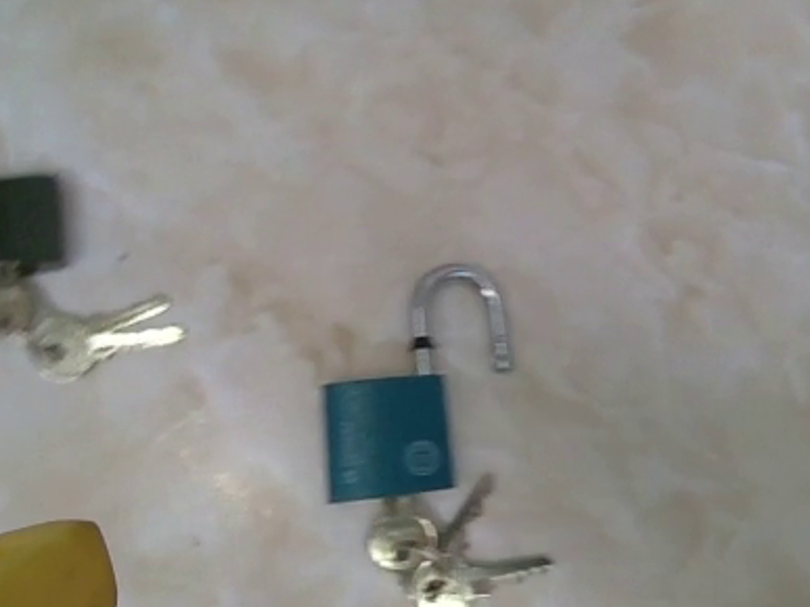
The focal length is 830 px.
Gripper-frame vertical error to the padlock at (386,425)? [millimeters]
79 down

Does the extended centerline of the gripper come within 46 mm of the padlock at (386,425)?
No

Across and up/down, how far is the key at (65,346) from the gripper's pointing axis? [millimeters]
132 to the left; 57 down

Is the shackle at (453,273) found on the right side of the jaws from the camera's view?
No

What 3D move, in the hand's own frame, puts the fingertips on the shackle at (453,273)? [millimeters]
20 to the left; 53 down; 175 forward

